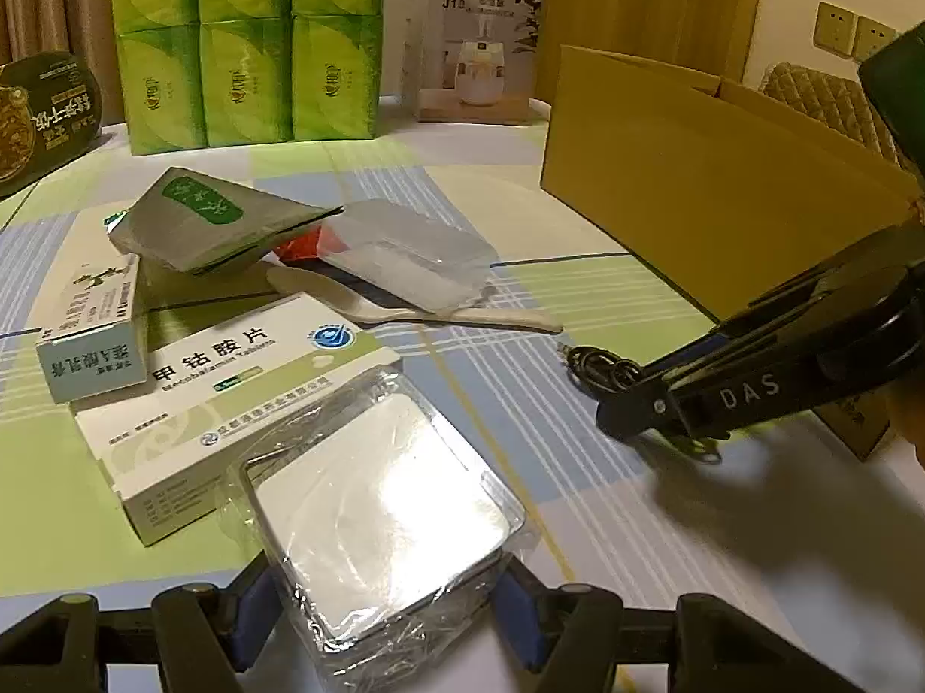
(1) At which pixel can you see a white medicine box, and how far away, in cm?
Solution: (235, 400), 20 centimeters
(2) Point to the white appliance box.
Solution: (476, 46)
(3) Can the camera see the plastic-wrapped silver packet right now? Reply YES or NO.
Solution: YES.
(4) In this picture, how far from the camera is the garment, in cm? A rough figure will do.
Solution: Can't see any garment.
